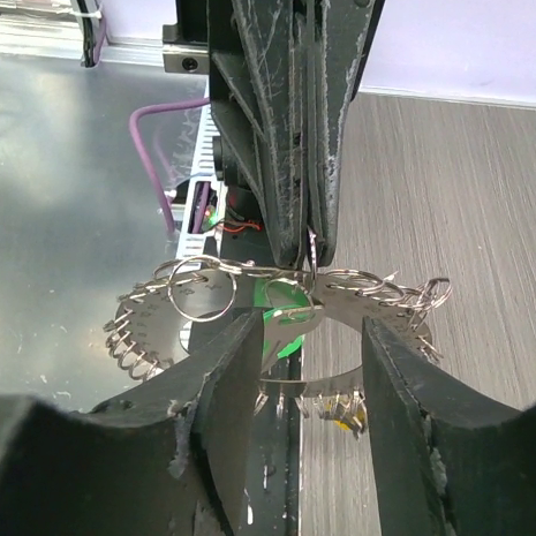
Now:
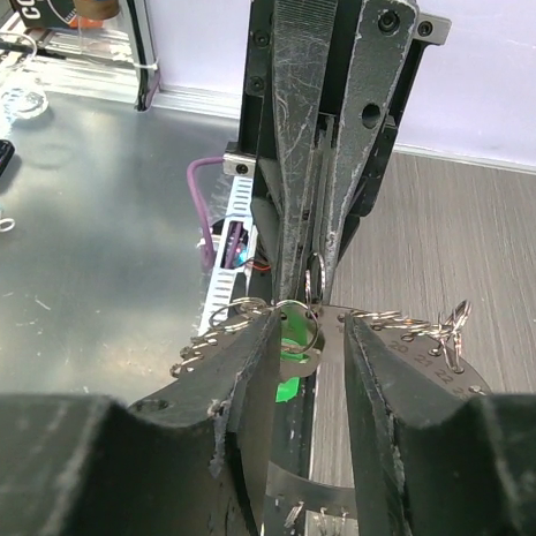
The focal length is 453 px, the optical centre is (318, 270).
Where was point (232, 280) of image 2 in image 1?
[201, 246]
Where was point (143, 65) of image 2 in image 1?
[84, 13]
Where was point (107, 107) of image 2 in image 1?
[51, 65]
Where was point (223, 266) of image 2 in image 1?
[190, 232]
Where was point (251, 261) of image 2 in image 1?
[222, 222]
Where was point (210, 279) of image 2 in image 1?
[177, 246]
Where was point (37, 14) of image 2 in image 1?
out of view
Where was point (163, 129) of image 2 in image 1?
[115, 86]
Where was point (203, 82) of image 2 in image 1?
[156, 30]
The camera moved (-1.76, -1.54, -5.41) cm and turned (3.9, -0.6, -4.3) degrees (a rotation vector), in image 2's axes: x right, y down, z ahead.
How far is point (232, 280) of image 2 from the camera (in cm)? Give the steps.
Same point in image 1: (201, 246)
Lens distortion: small
Without the rotation = (201, 246) rotated by (-3.9, 0.6, 4.3) degrees = (207, 268)
Disparity in x = 207 - 232 = -25 px
Pixels from centre = 207 - 318 = -111 px
Depth = (focal length * move right - pixels from centre * move ahead) / disparity = (453 * (-1.76) - (-111) * (-5.41)) / (-25) = (-797.28 - 600.51) / (-25) = -1397.79 / (-25) = 55.9 cm
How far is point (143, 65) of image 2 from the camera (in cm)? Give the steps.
Same point in image 1: (84, 13)
Lens distortion: small
Without the rotation = (84, 13) rotated by (-3.9, 0.6, 4.3) degrees = (116, 38)
Disparity in x = 116 - 143 = -27 px
Pixels from centre = 116 - 318 = -202 px
Depth = (focal length * move right - pixels from centre * move ahead) / disparity = (453 * (-1.76) - (-202) * (-5.41)) / (-27) = (-797.28 - 1092.82) / (-27) = -1890.1 / (-27) = 70.0 cm
